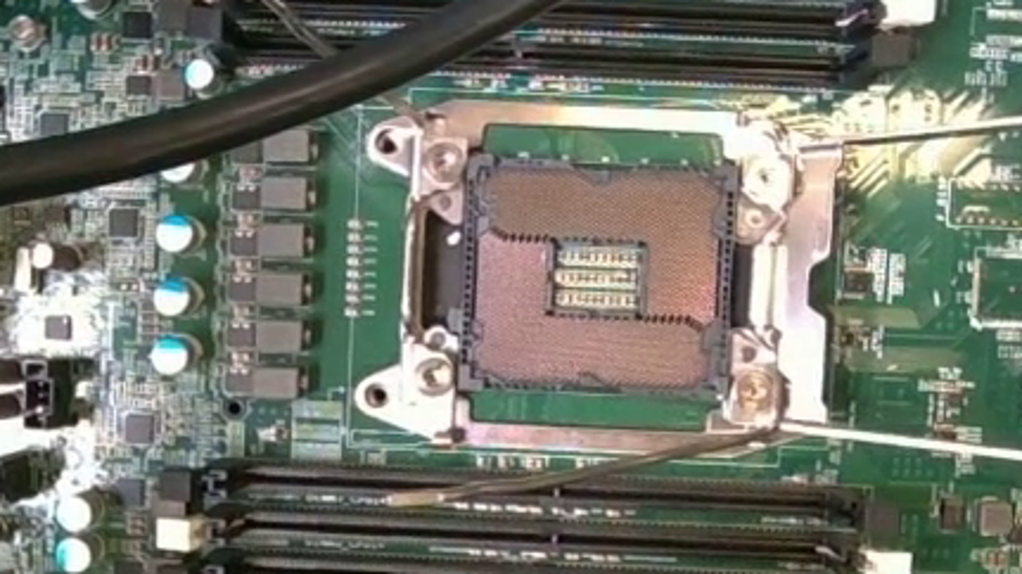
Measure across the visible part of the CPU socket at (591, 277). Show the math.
Real size: about 8.6 cm
Opposite edges: (407, 269), (807, 288)
Size in the image = sqrt((807 - 407)^2 + (288 - 269)^2) = 400 px
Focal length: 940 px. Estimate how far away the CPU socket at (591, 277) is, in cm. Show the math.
Distance from the camera = focal length * real size / size in the image = 940 * 8.6 / 400 = 20.2 cm
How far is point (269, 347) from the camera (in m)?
0.204
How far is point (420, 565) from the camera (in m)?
0.209
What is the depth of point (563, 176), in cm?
20.6
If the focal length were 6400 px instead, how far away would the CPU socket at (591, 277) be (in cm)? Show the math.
Distance from the camera = focal length * real size / size in the image = 6400 * 8.6 / 400 = 137.6 cm
